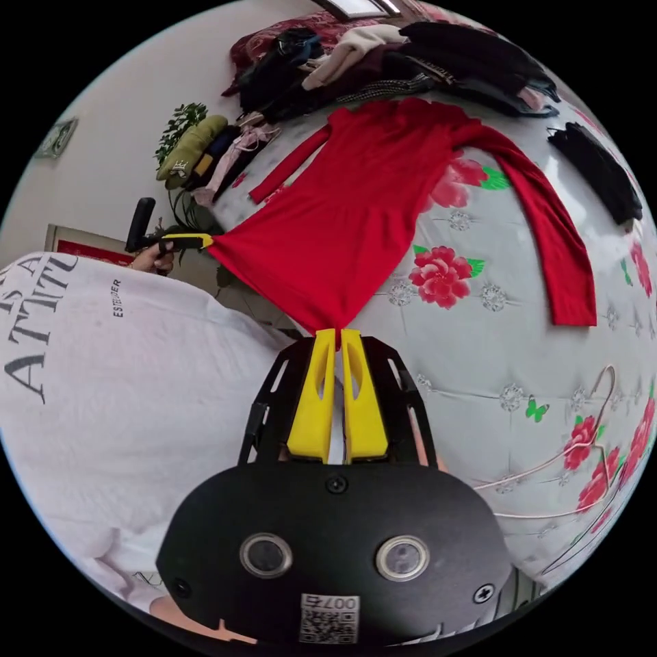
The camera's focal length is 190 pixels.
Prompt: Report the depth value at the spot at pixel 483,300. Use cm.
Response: 17.1

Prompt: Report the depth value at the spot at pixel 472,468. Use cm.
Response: 15.1

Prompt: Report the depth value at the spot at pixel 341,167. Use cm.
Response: 28.2

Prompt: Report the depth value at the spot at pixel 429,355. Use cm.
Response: 19.6

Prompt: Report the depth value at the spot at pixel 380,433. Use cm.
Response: 6.2

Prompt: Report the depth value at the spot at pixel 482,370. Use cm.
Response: 16.5

